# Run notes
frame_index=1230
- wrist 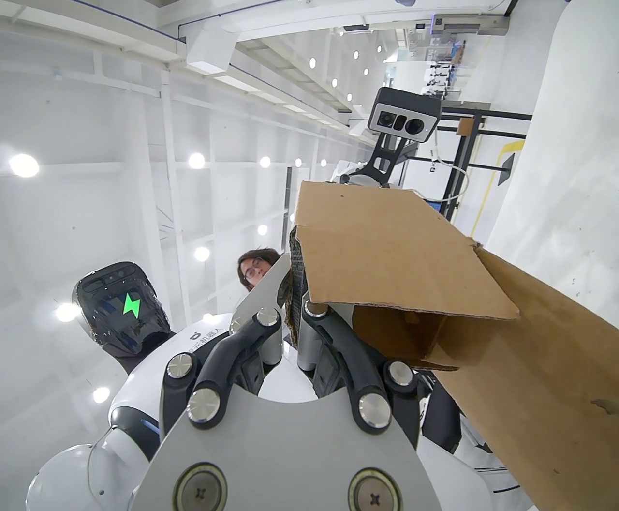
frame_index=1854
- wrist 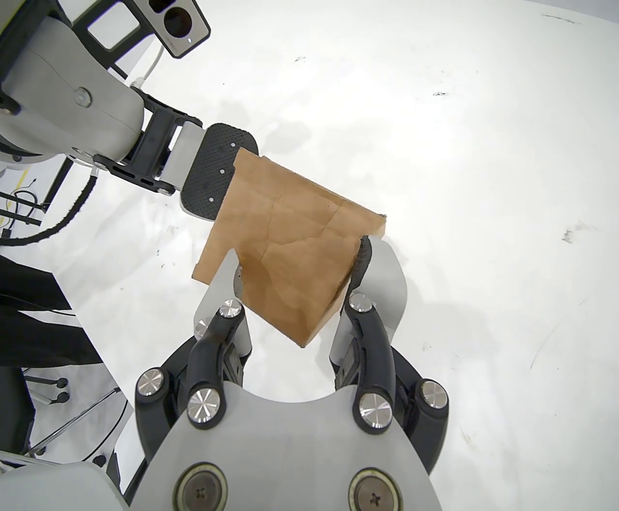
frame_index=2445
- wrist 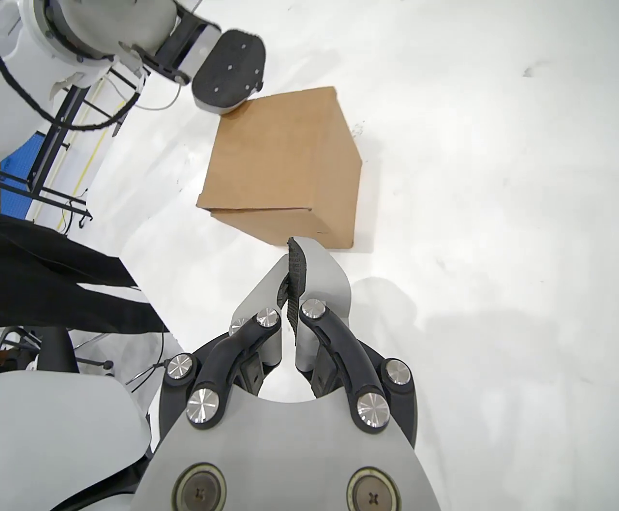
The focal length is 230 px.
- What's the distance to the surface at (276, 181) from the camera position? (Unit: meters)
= 0.13
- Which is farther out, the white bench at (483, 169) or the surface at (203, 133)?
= surface at (203, 133)
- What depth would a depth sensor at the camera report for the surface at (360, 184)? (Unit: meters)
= 0.19
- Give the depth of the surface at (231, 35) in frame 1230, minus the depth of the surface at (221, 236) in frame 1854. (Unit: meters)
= 2.60
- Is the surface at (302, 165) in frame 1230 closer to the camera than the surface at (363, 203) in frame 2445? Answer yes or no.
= No.
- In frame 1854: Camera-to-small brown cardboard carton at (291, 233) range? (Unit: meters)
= 0.12
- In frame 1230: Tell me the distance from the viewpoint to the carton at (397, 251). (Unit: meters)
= 0.09
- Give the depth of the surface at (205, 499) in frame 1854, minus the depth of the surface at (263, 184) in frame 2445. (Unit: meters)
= -0.09
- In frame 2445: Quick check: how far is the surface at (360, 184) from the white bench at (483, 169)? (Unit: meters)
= 0.09
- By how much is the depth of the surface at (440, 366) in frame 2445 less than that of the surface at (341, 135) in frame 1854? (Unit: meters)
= 0.09
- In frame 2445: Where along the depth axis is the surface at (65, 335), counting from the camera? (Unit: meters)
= 0.92
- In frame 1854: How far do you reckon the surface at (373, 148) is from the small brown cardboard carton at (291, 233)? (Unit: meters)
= 0.16
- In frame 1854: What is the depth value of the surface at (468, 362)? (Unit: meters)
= 0.16
